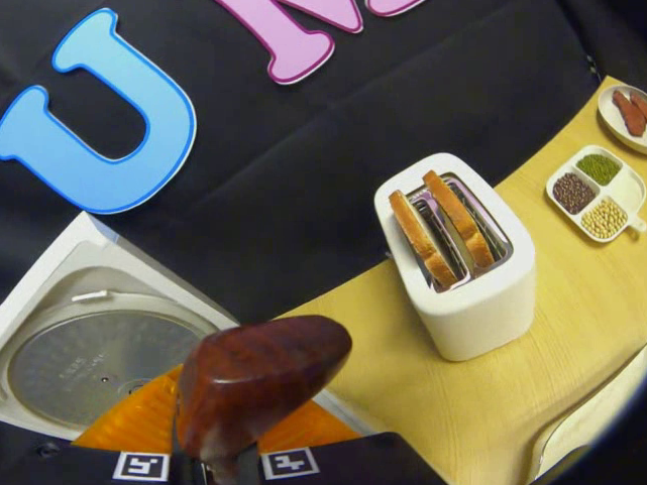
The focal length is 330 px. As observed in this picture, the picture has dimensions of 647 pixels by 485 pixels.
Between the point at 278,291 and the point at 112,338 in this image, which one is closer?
the point at 112,338

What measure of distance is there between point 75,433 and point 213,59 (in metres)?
0.549

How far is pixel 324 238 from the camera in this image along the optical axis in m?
0.569

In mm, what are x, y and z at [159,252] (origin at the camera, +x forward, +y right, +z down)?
(478, -264, 22)

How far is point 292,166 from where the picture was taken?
0.479 meters

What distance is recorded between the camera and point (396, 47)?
0.417 metres

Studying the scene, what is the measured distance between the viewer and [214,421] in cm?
6.5

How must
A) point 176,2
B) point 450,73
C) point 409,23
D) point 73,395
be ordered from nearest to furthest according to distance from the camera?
1. point 73,395
2. point 176,2
3. point 409,23
4. point 450,73

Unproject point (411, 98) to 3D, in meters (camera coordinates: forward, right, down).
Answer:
(0.470, 0.163, -0.253)

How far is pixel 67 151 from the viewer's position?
334mm

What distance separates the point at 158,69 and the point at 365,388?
0.570 meters

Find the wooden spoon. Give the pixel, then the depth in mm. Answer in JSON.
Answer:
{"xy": [258, 381], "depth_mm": 60}

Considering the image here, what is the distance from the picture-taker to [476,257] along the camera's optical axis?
0.882 feet

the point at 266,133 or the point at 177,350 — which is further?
the point at 266,133

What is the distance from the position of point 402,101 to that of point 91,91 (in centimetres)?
47.3

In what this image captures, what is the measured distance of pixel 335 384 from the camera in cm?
43.3

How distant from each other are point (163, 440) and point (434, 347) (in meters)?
0.393

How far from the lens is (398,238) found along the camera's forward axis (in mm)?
348
